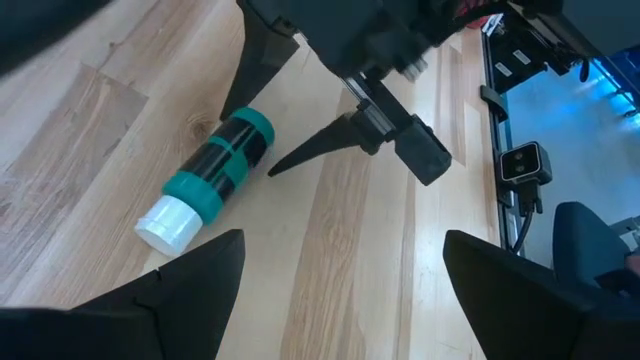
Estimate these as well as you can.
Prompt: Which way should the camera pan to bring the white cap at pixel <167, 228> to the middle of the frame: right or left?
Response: left

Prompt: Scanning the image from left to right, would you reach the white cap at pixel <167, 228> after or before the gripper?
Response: before

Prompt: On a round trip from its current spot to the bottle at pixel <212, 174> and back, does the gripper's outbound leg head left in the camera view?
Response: yes

